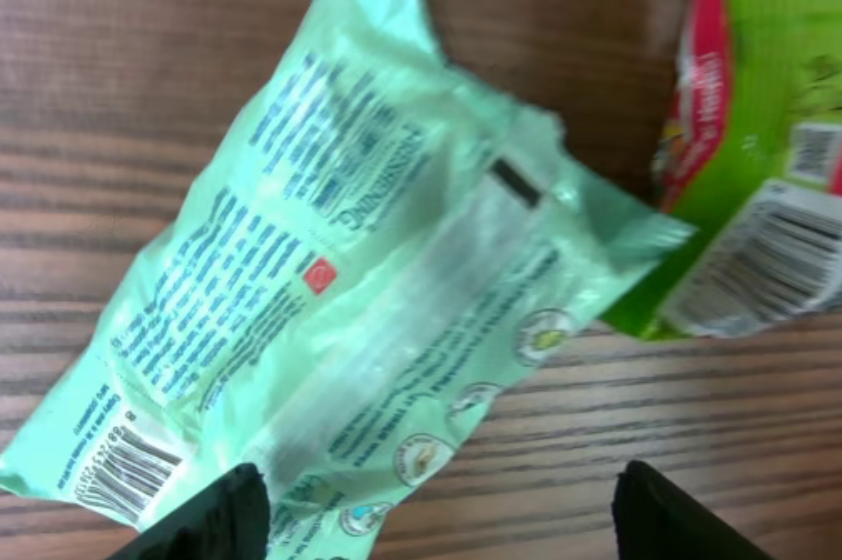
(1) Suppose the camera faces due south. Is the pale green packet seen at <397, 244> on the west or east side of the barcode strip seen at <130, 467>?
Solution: west
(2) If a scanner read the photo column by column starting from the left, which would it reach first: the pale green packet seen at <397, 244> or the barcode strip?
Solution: the barcode strip
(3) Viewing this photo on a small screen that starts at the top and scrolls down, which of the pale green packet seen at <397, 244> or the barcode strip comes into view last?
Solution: the barcode strip
